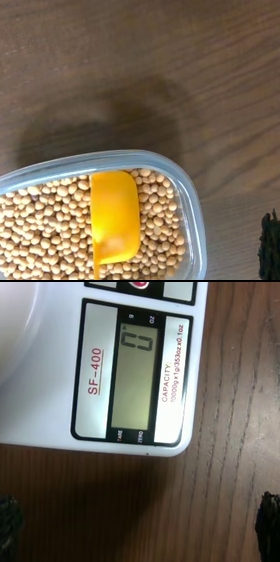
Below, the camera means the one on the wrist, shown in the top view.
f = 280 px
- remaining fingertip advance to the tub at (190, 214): 8.3cm.
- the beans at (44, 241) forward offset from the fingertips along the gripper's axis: 8.8cm.
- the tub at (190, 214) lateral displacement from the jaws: Right: 5.4cm.
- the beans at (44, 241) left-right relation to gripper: Left.
